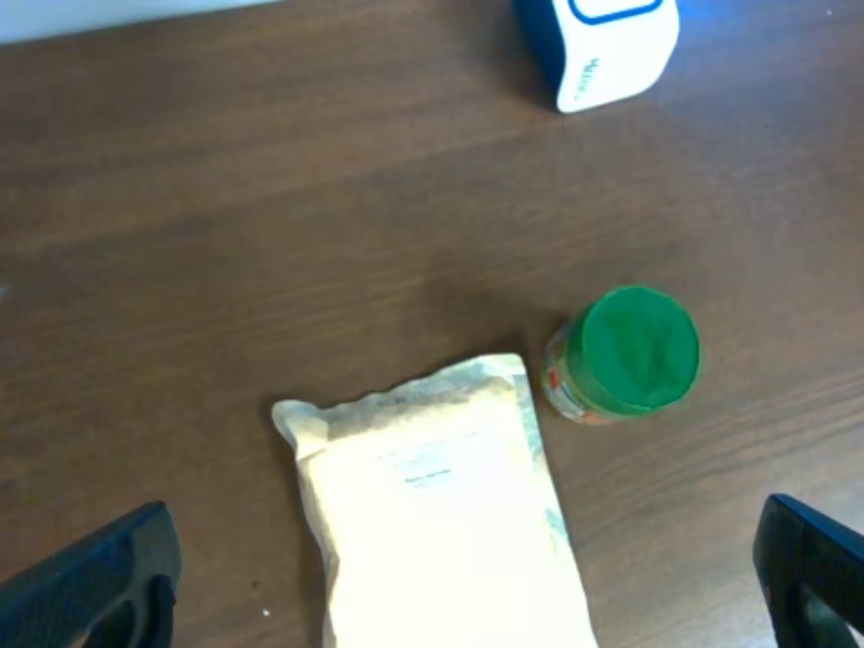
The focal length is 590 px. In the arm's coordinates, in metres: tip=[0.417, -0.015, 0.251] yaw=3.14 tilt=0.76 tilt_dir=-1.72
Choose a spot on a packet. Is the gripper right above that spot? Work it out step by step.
Packet: pixel (431, 506)
Going straight down, the gripper lands at: (410, 510)
Gap right in the image ≈ 0.011 m
Gap up in the image ≈ 0.002 m
Image right, in the arm's axes = (cos(yaw), sin(yaw)) = (cos(3.14), sin(3.14)) = (-1.000, 0.002)
Image up, in the arm's axes = (-sin(yaw), cos(yaw)) = (-0.002, -1.000)
Move = gap right · image right + gap up · image up = 0.011 · (-1.000, 0.002) + 0.002 · (-0.002, -1.000) = (-0.011, -0.002) m
Goal = tip + move = (0.417, -0.015) + (-0.011, -0.002) = (0.406, -0.017) m
Length of the move = √((-0.011)² + (-0.002)²) = 0.011 m
Lined up (within 0.02 m)? 0.011 < 0.02, so yes
